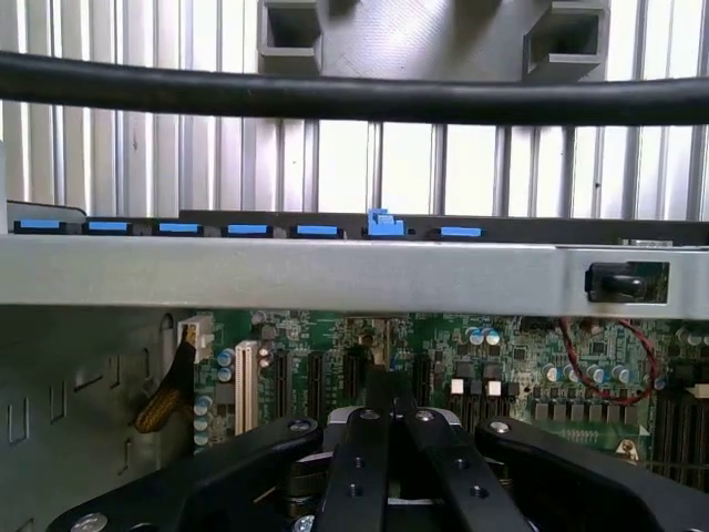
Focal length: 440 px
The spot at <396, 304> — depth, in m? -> Roughly 0.101 m from the viewpoint.
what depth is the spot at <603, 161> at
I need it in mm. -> Roughly 268 mm from the viewpoint.
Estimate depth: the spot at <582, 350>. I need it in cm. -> About 25.3 cm.
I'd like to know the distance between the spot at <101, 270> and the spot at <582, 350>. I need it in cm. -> Around 25.0 cm, point to point.
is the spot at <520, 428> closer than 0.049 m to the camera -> No
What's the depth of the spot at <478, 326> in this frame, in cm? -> About 25.4 cm from the camera.
